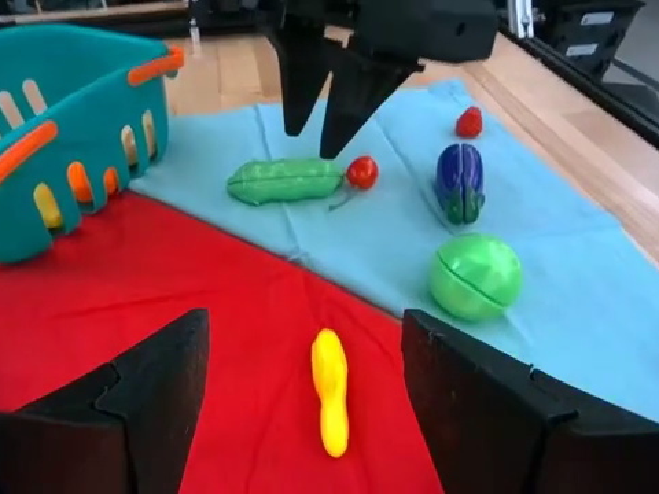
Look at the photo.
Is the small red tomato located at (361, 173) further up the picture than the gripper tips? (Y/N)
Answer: Y
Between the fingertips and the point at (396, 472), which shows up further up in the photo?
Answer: the fingertips
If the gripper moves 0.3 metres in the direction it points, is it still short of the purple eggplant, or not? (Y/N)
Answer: N
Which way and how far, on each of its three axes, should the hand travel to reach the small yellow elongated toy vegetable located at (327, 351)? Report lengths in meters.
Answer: 0.021 metres right; 0.072 metres down; 0.102 metres forward
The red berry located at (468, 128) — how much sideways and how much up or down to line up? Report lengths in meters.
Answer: 0.168 metres right; 0.024 metres up
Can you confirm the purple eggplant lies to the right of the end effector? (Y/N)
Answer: Y
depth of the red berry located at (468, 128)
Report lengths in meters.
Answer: 0.391 metres
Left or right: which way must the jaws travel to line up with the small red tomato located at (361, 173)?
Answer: right
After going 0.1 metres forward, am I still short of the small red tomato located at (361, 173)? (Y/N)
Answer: Y
